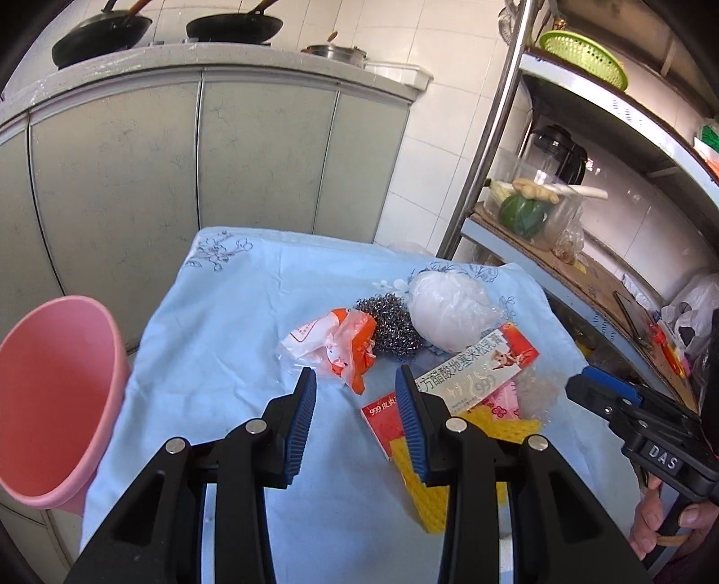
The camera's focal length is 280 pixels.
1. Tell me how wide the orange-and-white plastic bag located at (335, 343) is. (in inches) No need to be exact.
Best guess: 2 in.
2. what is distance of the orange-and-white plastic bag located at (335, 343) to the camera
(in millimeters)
It's roughly 175 mm from the lens.
